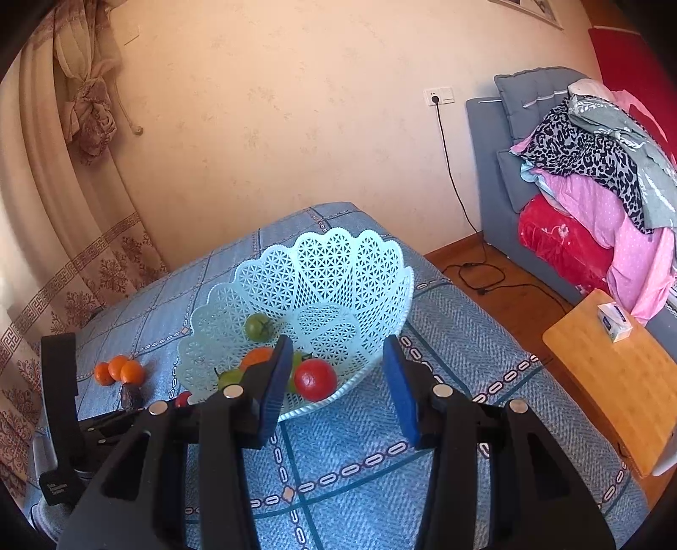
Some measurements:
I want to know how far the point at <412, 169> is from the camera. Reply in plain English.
Estimated at 1.153 m.

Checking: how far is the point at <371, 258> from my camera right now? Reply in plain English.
It's roughly 0.241 m from the lens.

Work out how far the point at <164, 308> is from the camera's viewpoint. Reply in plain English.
Depth: 0.394 m.

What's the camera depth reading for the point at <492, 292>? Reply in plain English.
Close to 1.125 m.

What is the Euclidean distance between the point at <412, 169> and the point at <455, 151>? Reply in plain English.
roughly 0.282 m

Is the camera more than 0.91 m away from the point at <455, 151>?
yes

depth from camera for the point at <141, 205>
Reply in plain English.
Depth: 0.920 m.

